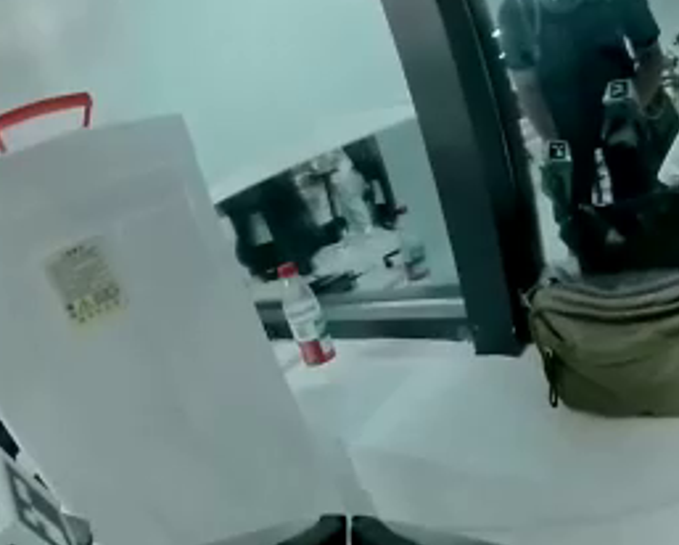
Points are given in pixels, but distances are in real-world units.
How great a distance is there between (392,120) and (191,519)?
68.4 centimetres

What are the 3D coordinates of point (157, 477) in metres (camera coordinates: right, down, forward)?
(-0.186, 0.202, 0.348)

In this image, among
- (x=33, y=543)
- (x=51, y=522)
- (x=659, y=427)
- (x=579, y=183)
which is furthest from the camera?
(x=579, y=183)

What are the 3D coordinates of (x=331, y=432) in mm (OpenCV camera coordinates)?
(-12, 240, 568)

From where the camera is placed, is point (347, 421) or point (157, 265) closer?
point (157, 265)

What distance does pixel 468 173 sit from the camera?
53.9 cm

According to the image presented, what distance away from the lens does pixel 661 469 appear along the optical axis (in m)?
0.303

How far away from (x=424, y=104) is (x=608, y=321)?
37.0 cm

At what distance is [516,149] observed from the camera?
605 mm

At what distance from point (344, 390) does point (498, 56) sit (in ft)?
1.971

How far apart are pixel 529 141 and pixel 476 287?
0.265m

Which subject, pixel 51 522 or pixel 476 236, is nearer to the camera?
pixel 51 522

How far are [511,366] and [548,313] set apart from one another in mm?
185

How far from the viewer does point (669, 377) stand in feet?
1.094

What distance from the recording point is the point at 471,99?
0.519 metres

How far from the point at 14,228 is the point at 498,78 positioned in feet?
2.113

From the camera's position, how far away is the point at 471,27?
0.532 m

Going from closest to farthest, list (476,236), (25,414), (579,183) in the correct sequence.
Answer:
(25,414), (476,236), (579,183)

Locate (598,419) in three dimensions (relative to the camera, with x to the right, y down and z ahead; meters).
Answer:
(0.310, 0.168, 0.403)

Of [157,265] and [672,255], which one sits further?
[672,255]

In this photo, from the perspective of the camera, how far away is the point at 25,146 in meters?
0.295

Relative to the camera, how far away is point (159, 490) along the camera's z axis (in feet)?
1.139

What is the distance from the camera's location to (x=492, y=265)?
56.7cm
